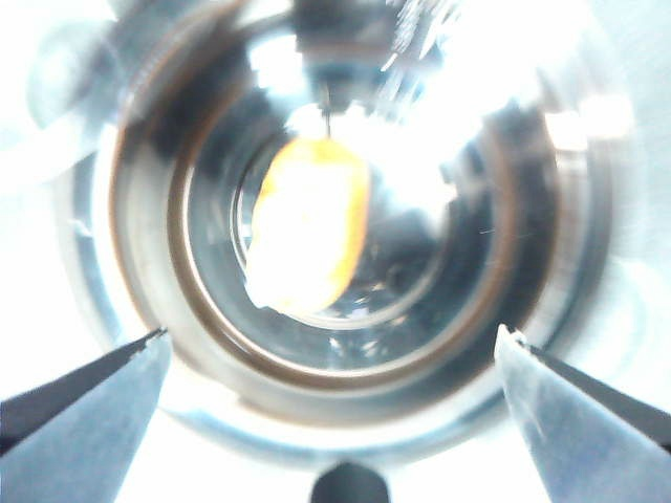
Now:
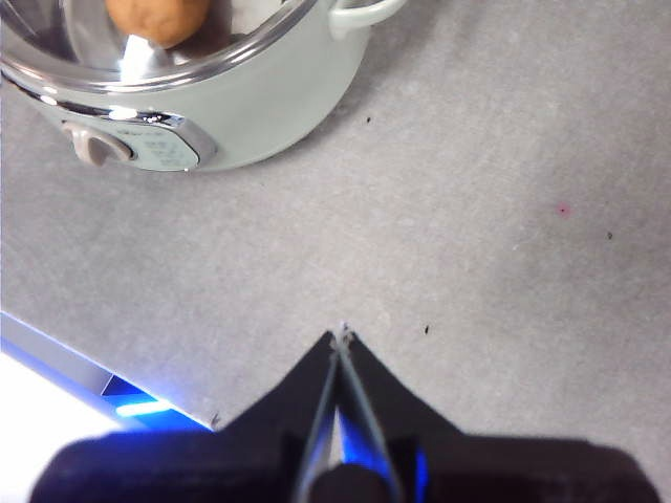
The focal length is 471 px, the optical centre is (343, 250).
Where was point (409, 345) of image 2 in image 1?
out of view
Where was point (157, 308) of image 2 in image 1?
out of view
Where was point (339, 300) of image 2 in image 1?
out of view
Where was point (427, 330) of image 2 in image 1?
out of view
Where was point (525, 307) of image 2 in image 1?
out of view
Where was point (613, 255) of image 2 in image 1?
out of view
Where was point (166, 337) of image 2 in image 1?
out of view
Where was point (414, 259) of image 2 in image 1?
out of view
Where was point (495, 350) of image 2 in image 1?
out of view
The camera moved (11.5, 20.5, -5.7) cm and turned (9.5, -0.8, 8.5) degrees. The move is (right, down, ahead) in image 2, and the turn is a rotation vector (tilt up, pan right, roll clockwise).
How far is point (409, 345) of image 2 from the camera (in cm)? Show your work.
Match in image 1: out of view, so can't triangulate
Depth ≈ 34.3 cm
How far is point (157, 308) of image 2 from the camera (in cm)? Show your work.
Match in image 1: out of view, so can't triangulate
Depth ≈ 35.5 cm
